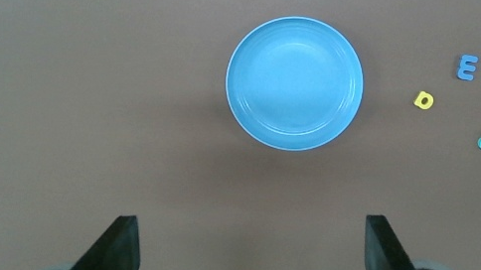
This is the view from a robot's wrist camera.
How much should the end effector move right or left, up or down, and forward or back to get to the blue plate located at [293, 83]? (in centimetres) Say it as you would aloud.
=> Right: three centimetres, up: two centimetres and forward: forty-one centimetres
